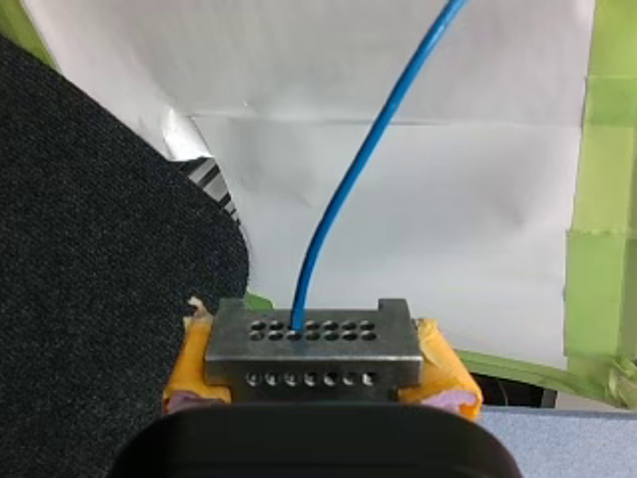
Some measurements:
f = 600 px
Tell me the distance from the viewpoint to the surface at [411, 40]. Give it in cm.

32.4 centimetres

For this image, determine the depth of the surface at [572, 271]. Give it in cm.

36.1 centimetres

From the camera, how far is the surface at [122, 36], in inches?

16.5 inches

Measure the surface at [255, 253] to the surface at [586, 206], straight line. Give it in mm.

266 millimetres

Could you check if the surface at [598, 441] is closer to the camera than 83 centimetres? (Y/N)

Y

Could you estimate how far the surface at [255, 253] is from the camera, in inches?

19.9 inches

